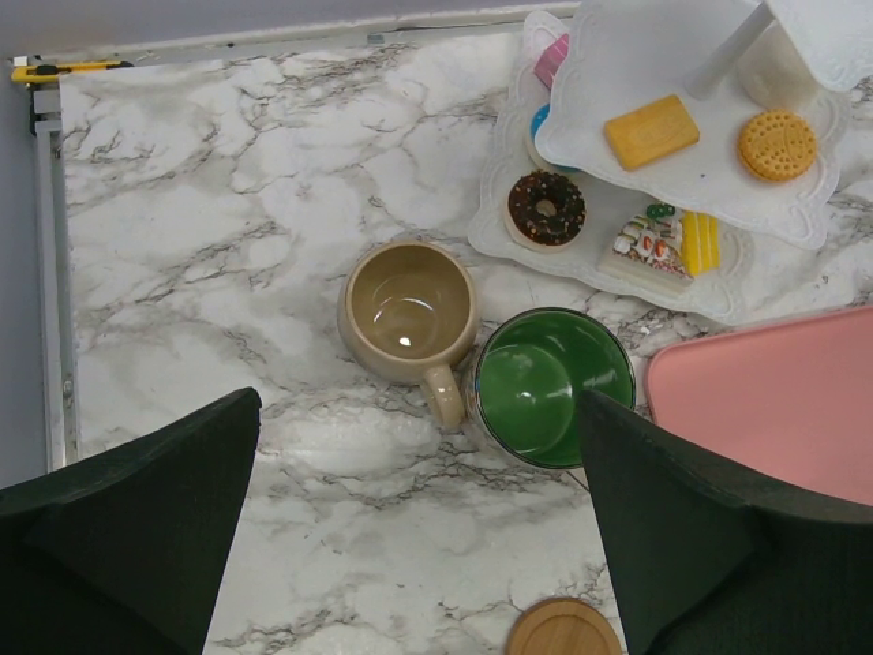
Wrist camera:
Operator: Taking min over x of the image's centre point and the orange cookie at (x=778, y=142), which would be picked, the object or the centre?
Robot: The centre
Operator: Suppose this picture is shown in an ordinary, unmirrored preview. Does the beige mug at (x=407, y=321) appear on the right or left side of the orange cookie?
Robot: Left
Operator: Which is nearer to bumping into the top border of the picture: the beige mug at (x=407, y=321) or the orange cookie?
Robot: The orange cookie
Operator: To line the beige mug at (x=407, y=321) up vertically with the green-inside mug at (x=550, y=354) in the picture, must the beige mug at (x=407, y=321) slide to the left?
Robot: No
